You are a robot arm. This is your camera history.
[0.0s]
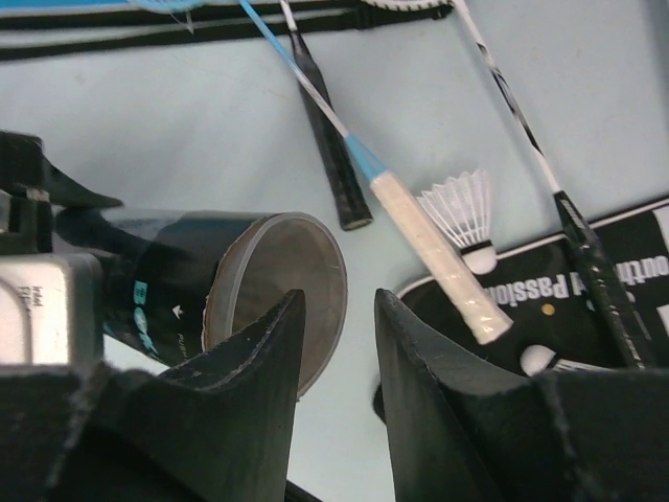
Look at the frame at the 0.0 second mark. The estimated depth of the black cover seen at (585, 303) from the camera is 0.331 meters.
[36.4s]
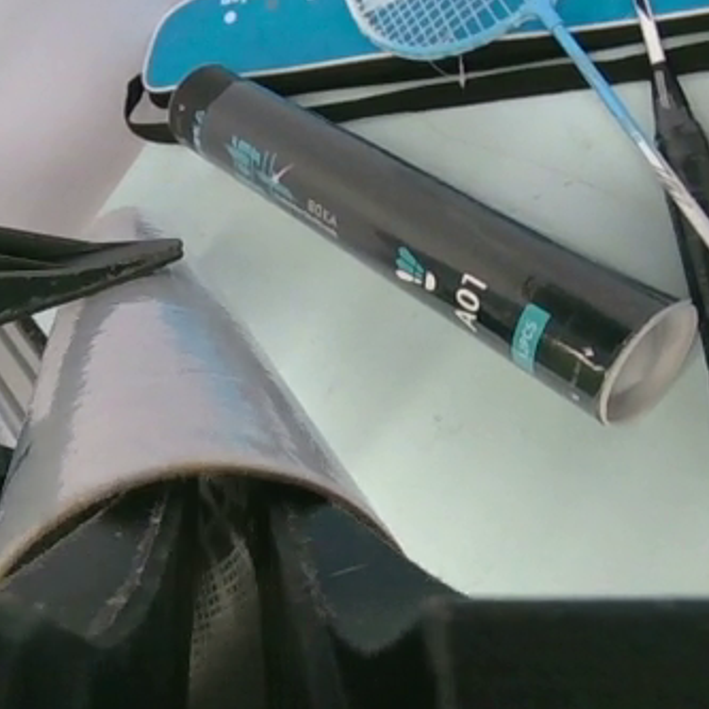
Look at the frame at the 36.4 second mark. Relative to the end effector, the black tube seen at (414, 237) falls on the right.
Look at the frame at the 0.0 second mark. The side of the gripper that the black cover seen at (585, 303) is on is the right.
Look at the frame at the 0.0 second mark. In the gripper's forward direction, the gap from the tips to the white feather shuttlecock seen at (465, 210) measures 0.147 meters.
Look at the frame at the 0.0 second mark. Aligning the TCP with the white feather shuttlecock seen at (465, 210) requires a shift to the right.
